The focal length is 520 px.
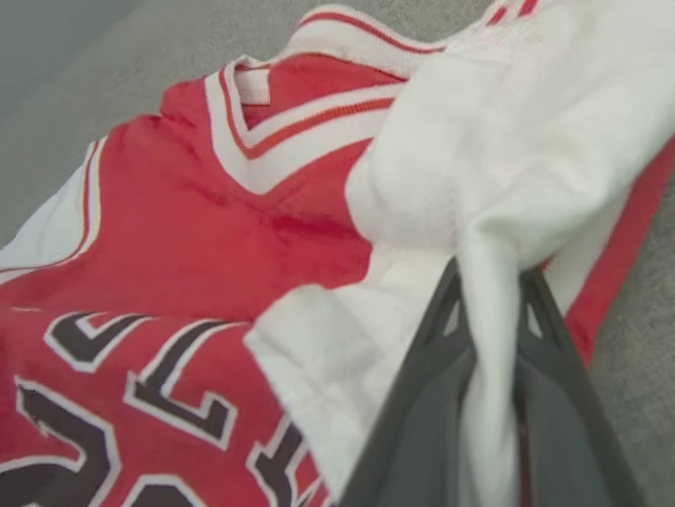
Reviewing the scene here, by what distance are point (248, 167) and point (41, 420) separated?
0.291ft

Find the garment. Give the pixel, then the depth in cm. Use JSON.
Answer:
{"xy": [219, 245], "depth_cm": 18.3}

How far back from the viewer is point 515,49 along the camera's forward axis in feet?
0.386

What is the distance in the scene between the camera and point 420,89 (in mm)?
126

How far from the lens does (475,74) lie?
0.393 feet

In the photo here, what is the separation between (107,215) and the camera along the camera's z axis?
21.7 centimetres

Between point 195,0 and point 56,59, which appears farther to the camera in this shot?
point 56,59

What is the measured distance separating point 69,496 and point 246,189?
0.097 m

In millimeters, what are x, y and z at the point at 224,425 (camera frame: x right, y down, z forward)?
(-24, 39, 129)

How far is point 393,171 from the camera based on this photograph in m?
0.119

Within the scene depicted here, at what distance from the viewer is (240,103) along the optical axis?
19.2 centimetres

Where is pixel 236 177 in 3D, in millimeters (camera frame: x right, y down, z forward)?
(-32, -25, 182)

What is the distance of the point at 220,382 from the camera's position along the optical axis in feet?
0.406

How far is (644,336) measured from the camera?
0.111 m

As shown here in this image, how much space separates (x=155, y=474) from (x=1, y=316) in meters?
0.060

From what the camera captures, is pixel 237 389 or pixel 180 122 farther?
pixel 180 122

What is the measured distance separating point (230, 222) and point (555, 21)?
120 millimetres
